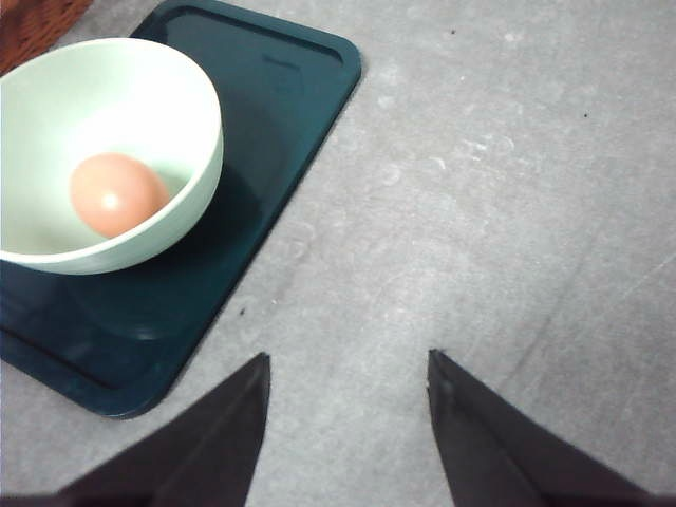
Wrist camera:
- greater camera distance (pixel 330,69, pixel 6,297): pixel 330,69
- greater camera distance (pixel 397,488, pixel 429,149): pixel 429,149
- greater camera distance (pixel 20,105, pixel 455,94): pixel 455,94
- camera-to-pixel 606,171 distance: 0.277 metres
- 3D dist pixel 20,105 to pixel 455,94: 0.248 metres
